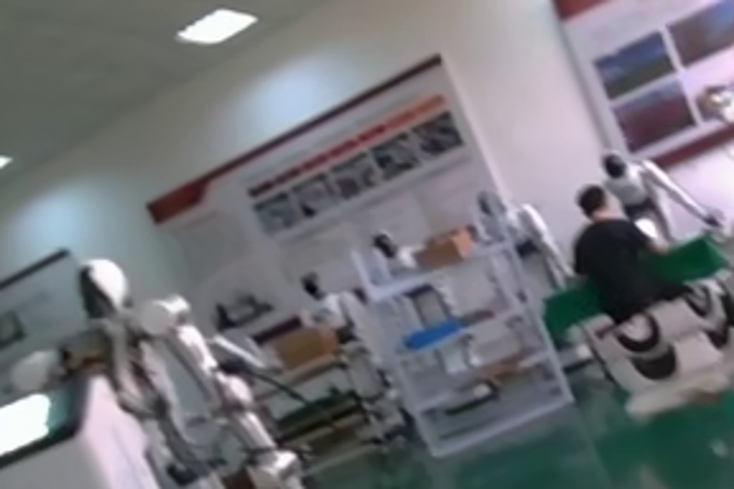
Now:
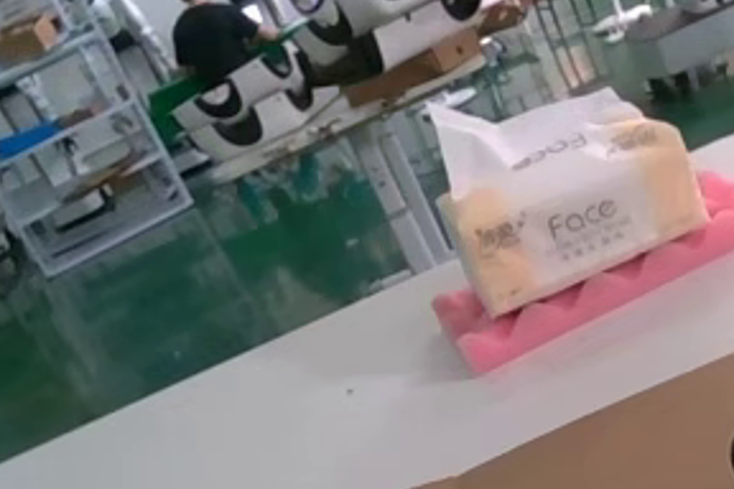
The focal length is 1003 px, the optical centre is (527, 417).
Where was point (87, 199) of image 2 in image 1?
[477, 389]
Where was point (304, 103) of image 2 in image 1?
[722, 341]
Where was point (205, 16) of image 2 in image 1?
[605, 231]
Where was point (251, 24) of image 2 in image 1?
[643, 237]
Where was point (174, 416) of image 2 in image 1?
out of view
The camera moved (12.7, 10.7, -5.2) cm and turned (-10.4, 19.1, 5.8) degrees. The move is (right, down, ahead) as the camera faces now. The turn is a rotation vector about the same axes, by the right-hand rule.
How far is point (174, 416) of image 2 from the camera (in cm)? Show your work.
Match in image 1: out of view, so can't triangulate
Depth ≈ 80.2 cm
